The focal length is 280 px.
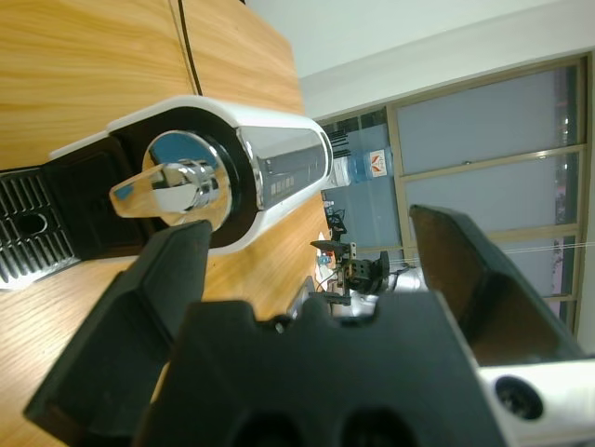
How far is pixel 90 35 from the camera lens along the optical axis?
28.7cm

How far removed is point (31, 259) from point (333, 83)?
8.672 ft

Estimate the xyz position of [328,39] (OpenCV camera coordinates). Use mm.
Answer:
(206, -1666, 2273)

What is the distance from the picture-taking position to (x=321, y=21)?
2.229 metres

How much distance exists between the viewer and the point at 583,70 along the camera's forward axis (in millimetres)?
2114

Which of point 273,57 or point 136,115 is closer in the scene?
point 136,115

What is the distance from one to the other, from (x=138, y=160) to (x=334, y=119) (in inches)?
111.74

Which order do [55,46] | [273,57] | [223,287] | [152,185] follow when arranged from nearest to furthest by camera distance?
[152,185], [55,46], [223,287], [273,57]

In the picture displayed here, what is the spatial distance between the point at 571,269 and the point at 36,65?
12.306 ft

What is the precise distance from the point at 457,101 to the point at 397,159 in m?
0.680

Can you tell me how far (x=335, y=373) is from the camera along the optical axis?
4.4 cm

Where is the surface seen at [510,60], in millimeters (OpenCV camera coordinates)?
(1546, -1352, 2017)

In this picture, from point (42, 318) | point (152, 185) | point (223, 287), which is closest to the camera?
point (152, 185)

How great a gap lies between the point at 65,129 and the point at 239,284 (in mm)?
325

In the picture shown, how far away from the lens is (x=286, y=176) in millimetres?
207

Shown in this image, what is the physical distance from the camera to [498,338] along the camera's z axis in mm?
76

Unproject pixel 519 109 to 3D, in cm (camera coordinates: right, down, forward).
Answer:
(184.8, -113.1, 233.6)

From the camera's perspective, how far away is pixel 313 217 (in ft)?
3.150

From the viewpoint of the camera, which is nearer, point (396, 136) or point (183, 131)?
point (183, 131)

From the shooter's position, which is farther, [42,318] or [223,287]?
[223,287]

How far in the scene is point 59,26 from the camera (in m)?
0.257

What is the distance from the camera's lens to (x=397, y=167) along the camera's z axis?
275.5cm

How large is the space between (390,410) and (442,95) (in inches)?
118.68
